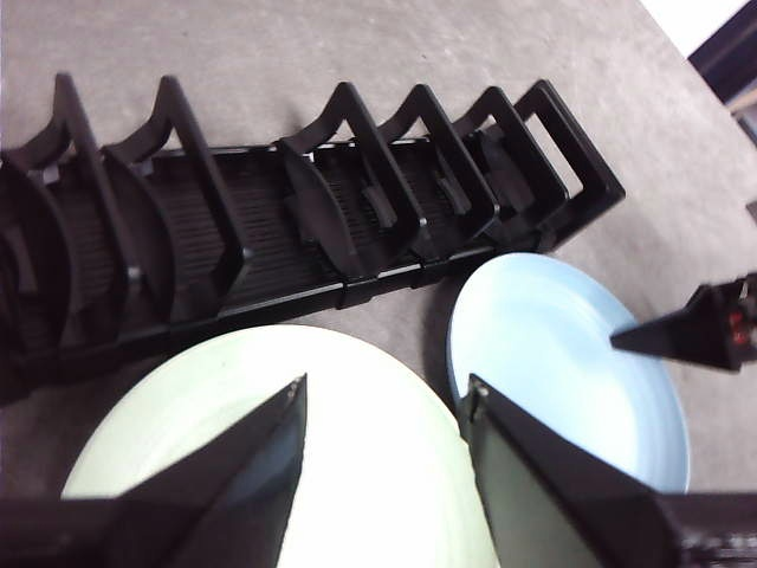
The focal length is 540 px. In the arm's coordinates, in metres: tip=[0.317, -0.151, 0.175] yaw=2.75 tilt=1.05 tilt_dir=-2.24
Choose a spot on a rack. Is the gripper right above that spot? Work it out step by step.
Rack: pixel (308, 226)
Spot straight below the gripper: (237, 547)
Offset right in the picture ≈ 0.010 m
Offset up in the picture ≈ 0.177 m
Picture right, in the arm's axes = (cos(yaw), sin(yaw)) = (cos(2.75), sin(2.75)) = (-0.924, 0.382)
Picture up, in the arm's axes = (-sin(yaw), cos(yaw)) = (-0.382, -0.924)
Move = offset right × picture right + offset up × picture up = 0.010 × (-0.924, 0.382) + 0.177 × (-0.382, -0.924) = (-0.077, -0.160) m
New position = tip + move = (0.317, -0.151) + (-0.077, -0.160) = (0.240, -0.311) m
Distance to move = √((-0.077)² + (-0.160)²) = 0.178 m
Lined up (within 0.02 m)? 0.178 ≥ 0.02, so no
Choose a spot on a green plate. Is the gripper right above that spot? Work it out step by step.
Green plate: pixel (355, 472)
Spot straight below the gripper: (237, 547)
Offset right in the picture ≈ 0.056 m
Offset up in the picture ≈ 0.039 m
Picture right, in the arm's axes = (cos(yaw), sin(yaw)) = (cos(2.75), sin(2.75)) = (-0.924, 0.382)
Picture up, in the arm's axes = (-sin(yaw), cos(yaw)) = (-0.382, -0.924)
Move = offset right × picture right + offset up × picture up = 0.056 × (-0.924, 0.382) + 0.039 × (-0.382, -0.924) = (-0.067, -0.015) m
New position = tip + move = (0.317, -0.151) + (-0.067, -0.015) = (0.250, -0.166) m
Distance to move = √((-0.067)² + (-0.015)²) = 0.069 m
Lined up (within 0.02 m)? 0.069 ≥ 0.02, so no
